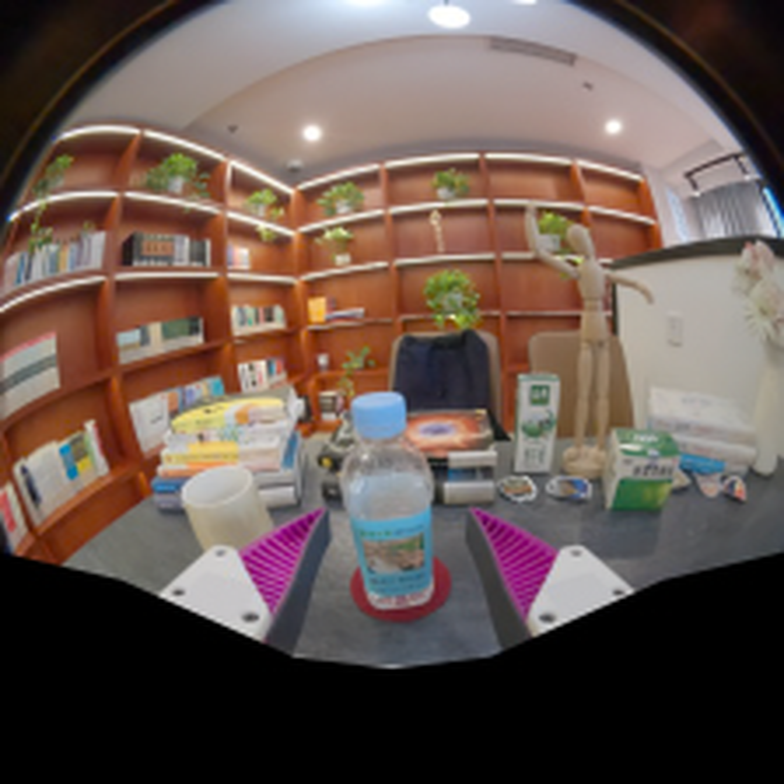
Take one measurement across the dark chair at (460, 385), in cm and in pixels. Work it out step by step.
Real size ≈ 35.6 cm
Edge pixels: (390, 385), (498, 385)
Size in the image = 498 - 390 = 108 px
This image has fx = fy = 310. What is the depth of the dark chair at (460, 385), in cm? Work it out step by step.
Depth = focal length * real size / size in the image = 310 * 35.6 / 108 = 102.2 cm
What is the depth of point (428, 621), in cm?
18.5
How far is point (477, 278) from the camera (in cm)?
216.9
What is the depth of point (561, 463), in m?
0.391
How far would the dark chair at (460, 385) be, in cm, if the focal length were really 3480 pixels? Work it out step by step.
Depth = focal length * real size / size in the image = 3480 * 35.6 / 108 = 1147.1 cm
